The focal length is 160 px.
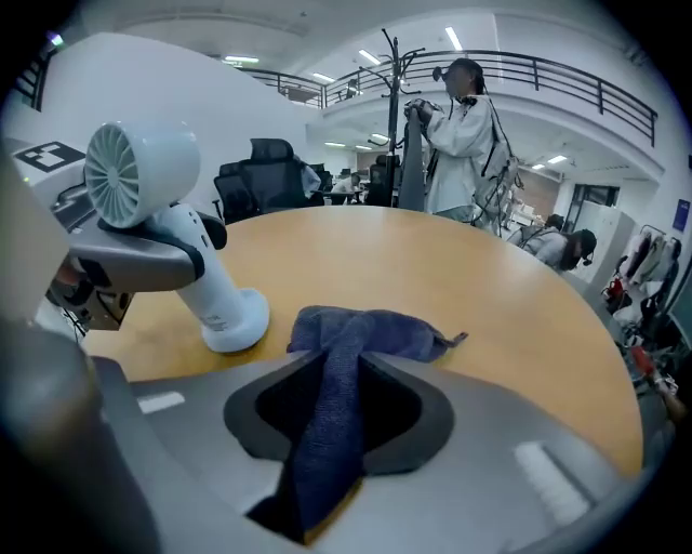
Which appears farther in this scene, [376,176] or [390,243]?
[376,176]

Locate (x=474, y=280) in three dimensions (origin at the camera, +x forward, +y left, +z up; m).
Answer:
(0.200, -0.186, -0.013)

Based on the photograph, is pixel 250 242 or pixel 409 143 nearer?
pixel 250 242

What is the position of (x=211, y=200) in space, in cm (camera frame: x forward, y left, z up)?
(163.8, 171.7, 91.2)

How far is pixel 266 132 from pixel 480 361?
2979 millimetres

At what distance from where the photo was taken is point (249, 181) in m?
0.78

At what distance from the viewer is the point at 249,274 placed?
222 millimetres

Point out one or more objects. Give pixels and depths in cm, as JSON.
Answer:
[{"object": "cloth", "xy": [368, 330], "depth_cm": 10.9}]

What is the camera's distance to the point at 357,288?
0.20 metres

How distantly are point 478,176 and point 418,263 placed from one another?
0.71 metres

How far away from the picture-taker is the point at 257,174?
81.6cm

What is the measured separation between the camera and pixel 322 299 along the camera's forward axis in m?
0.18

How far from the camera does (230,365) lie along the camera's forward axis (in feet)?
0.36

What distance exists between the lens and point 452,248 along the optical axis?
294 millimetres

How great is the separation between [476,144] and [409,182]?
0.35m

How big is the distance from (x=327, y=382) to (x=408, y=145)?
856 millimetres

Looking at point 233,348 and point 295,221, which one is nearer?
point 233,348

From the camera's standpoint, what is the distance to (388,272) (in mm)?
223
